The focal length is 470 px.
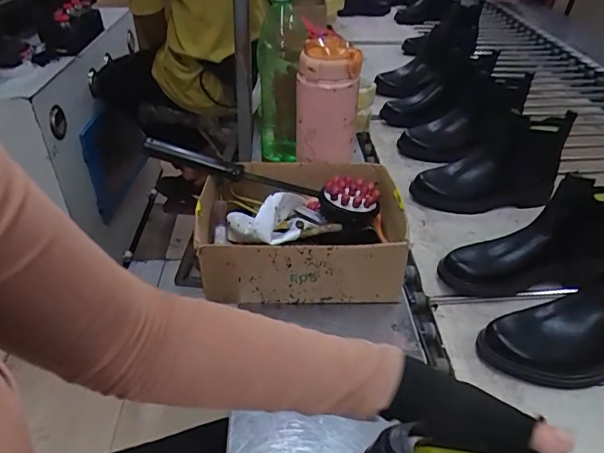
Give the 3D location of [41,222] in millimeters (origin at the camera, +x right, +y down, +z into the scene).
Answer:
(-145, -2, 261)

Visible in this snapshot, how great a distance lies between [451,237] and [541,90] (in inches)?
33.66

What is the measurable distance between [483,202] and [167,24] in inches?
33.83

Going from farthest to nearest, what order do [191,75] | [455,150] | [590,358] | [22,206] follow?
1. [191,75]
2. [455,150]
3. [590,358]
4. [22,206]

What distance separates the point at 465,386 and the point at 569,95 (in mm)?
1376

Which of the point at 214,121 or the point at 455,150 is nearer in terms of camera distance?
the point at 455,150

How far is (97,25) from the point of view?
148.2 centimetres

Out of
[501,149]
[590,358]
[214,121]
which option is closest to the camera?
[590,358]

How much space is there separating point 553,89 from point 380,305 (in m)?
1.13

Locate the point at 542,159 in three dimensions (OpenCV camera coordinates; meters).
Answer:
(0.421, -0.117, 0.820)

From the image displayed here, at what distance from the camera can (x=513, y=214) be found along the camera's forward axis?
0.83 m

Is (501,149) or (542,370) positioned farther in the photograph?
(501,149)

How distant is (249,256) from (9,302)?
334 mm

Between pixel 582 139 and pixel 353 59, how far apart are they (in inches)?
27.83

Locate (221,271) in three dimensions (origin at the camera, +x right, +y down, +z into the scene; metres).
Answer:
(-0.103, 0.057, 0.595)

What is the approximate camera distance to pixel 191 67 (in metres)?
1.15

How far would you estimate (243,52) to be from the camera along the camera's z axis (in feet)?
3.07

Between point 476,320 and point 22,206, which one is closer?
point 22,206

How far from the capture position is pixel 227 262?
1.910ft

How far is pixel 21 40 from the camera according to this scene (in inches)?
48.51

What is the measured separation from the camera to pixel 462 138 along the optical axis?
3.009 feet

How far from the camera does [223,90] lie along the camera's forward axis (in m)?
1.21

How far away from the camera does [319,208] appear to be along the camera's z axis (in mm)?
726
